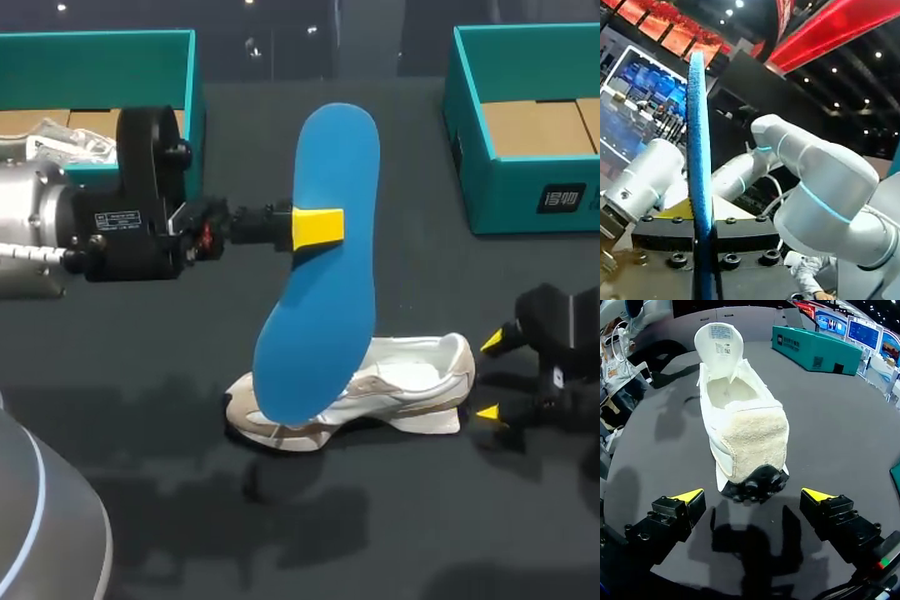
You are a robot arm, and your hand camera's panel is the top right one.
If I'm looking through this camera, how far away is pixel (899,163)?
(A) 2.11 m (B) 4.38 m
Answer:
(A) 2.11 m
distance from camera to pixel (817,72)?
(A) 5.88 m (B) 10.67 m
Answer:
(A) 5.88 m
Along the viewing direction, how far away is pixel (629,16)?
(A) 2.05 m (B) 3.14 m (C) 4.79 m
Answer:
(C) 4.79 m
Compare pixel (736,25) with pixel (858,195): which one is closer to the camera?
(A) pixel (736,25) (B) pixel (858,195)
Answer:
(B) pixel (858,195)
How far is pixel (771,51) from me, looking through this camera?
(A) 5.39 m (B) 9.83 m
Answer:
(A) 5.39 m
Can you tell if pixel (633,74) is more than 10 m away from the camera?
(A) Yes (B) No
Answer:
(B) No
